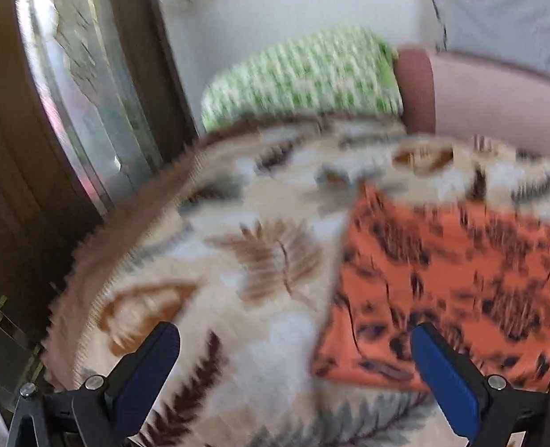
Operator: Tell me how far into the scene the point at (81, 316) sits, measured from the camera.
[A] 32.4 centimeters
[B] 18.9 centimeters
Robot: [A]
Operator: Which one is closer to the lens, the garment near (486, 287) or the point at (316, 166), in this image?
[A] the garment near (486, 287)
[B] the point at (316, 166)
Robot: [A]
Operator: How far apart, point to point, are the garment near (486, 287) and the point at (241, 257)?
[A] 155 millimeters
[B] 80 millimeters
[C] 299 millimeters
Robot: [C]
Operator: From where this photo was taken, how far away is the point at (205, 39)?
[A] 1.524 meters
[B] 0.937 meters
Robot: [B]
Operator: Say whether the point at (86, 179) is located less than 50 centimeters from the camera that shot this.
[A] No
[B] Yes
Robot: [A]
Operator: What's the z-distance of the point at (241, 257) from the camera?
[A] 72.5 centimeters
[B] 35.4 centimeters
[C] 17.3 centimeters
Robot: [B]
